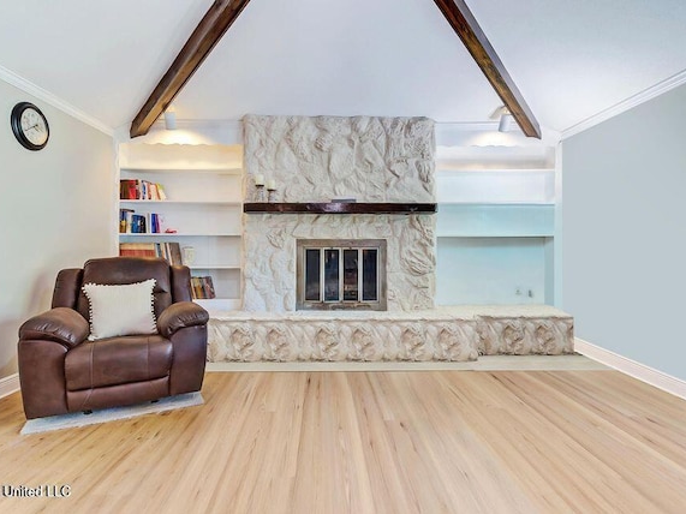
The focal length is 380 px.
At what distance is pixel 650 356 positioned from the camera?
9.92 feet

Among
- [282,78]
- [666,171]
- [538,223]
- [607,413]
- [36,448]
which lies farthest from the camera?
[538,223]

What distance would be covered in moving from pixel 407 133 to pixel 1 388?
4.10 metres

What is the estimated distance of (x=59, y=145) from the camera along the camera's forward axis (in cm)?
328

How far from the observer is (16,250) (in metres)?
2.85

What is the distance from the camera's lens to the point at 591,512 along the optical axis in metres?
1.51

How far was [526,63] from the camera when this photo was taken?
128 inches

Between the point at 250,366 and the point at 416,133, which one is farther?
the point at 416,133

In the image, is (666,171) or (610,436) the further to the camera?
(666,171)

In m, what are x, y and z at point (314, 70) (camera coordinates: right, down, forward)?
(-0.27, -1.75, 3.52)

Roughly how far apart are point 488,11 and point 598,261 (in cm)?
252

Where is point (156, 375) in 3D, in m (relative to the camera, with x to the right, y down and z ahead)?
(-1.22, 0.77, 2.49)

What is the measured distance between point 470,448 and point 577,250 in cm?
290

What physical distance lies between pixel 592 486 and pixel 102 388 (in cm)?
273

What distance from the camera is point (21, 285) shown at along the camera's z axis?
2891 millimetres

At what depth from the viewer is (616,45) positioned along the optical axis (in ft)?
8.96

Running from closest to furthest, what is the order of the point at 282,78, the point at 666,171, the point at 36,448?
the point at 36,448 < the point at 666,171 < the point at 282,78

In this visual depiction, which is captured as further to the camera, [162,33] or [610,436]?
[162,33]

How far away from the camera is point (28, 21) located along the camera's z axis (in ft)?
8.16

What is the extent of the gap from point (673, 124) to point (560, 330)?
2.05 m

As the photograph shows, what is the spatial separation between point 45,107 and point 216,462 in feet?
10.3

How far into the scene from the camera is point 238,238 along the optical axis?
443cm

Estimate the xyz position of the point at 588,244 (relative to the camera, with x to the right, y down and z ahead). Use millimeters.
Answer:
(2524, -130, 3801)
